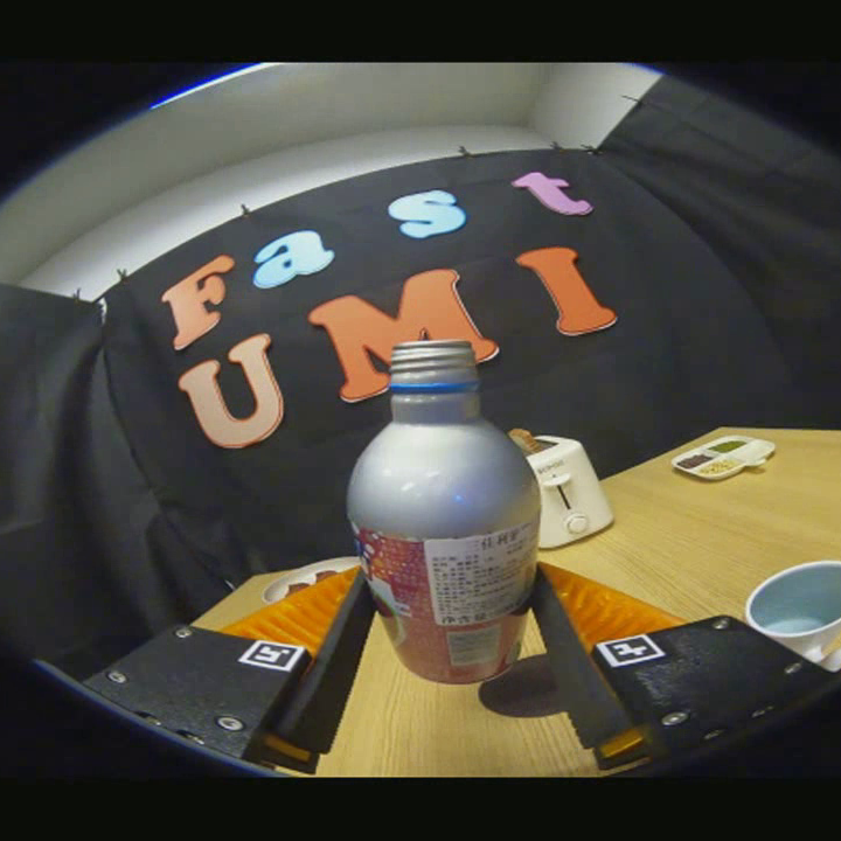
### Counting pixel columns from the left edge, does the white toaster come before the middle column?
no

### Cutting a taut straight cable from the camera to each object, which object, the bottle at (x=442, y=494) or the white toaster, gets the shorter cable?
the bottle

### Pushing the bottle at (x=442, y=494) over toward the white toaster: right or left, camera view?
right

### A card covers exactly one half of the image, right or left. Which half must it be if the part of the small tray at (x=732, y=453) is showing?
left

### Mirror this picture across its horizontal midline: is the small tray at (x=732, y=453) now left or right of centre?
right

